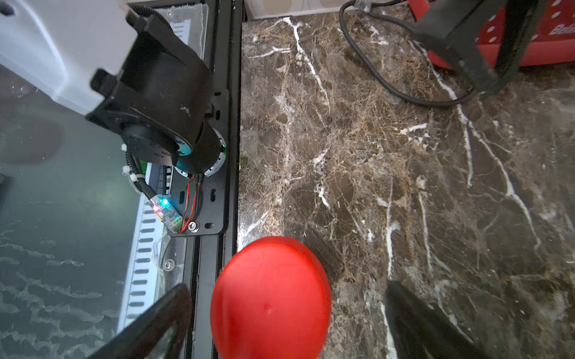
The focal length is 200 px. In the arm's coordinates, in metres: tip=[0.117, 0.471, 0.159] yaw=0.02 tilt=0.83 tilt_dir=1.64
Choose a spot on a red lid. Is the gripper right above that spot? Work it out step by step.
Red lid: pixel (271, 298)
Going straight down, the gripper lands at: (288, 289)
Error right in the image ≈ -0.009 m
Error up in the image ≈ -0.005 m
Image right, in the arm's axes = (cos(yaw), sin(yaw)) = (cos(0.02), sin(0.02)) = (1.000, 0.020)
Image up, in the arm's axes = (-sin(yaw), cos(yaw)) = (-0.020, 1.000)
Move = error right × image right + error up × image up = -0.009 × (1.000, 0.020) + (-0.005) × (-0.020, 1.000) = (-0.009, -0.005) m
New position = tip + move = (0.117, 0.471) + (-0.009, -0.005) = (0.108, 0.466) m
Distance to move = √((-0.009)² + (-0.005)²) = 0.010 m
Lined up (within 0.02 m)? 0.010 < 0.02, so yes
